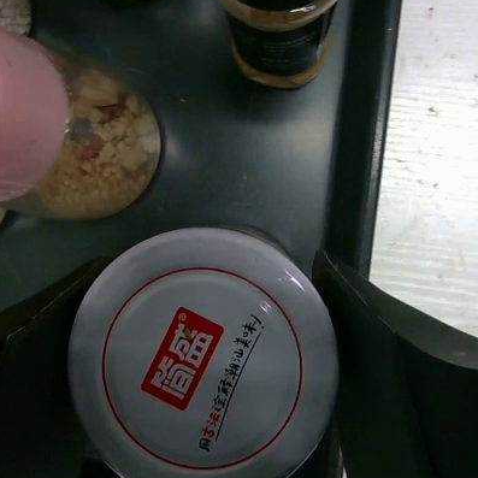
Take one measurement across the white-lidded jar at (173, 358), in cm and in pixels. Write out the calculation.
Real size ~ 5.6 cm
Opposite edges: (69, 358), (336, 358)
Apparent size = 336 - 69 = 267 px
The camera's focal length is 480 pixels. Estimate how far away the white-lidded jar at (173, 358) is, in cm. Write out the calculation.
Depth = focal length * real size / apparent size = 480 * 5.6 / 267 = 10.1 cm
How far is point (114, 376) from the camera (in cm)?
9.7
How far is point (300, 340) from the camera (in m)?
0.096
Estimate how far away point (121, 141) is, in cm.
16.4
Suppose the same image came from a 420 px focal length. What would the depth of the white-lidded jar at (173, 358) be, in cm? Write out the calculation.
Depth = focal length * real size / apparent size = 420 * 5.6 / 267 = 8.8 cm
